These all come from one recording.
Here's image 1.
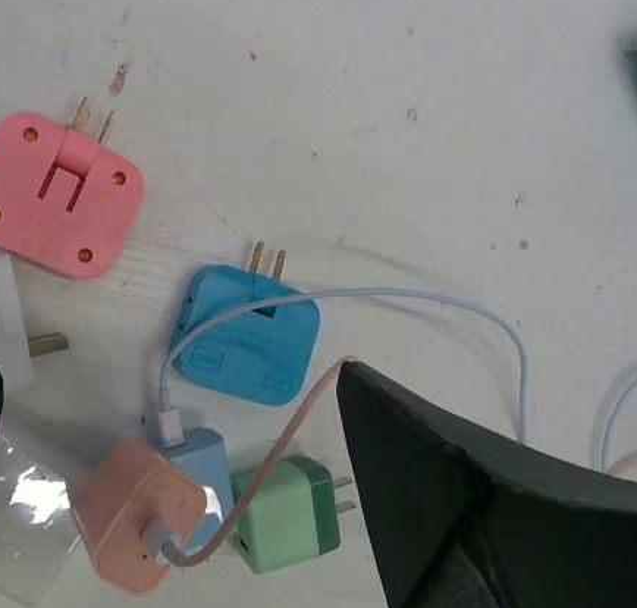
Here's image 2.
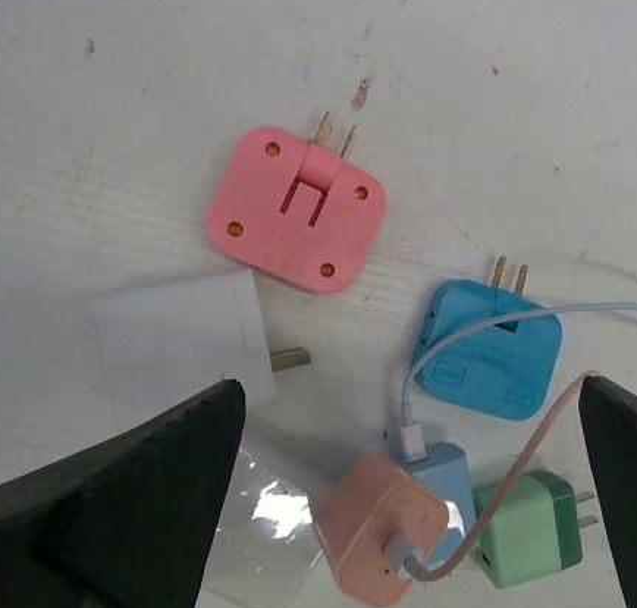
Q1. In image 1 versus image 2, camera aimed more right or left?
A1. right

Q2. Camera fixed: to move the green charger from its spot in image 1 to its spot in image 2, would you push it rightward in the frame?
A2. yes

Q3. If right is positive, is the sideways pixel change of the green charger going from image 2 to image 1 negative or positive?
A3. negative

